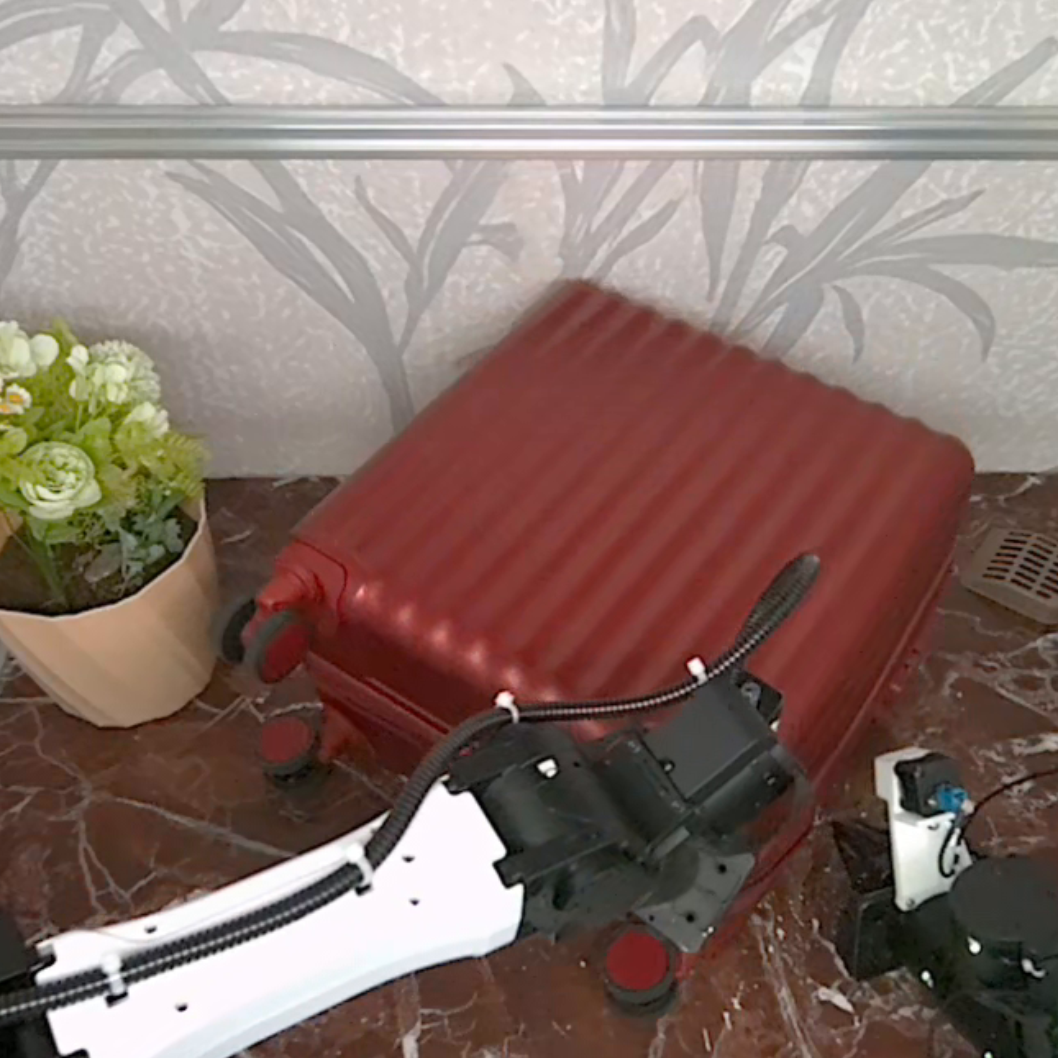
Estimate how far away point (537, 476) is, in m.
0.900
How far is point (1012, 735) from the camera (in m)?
1.045
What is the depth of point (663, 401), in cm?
96.6
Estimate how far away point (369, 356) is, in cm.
115.9
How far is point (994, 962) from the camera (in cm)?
62.2
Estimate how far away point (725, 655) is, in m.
0.575
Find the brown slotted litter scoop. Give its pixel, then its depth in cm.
(1032, 574), 112.8 cm
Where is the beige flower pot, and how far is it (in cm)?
(110, 620), 91.2 cm
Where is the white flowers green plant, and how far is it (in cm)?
(100, 481), 87.1 cm
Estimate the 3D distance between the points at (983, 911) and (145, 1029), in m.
0.419
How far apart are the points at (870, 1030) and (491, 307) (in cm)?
69.0
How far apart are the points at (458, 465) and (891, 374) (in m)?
0.509
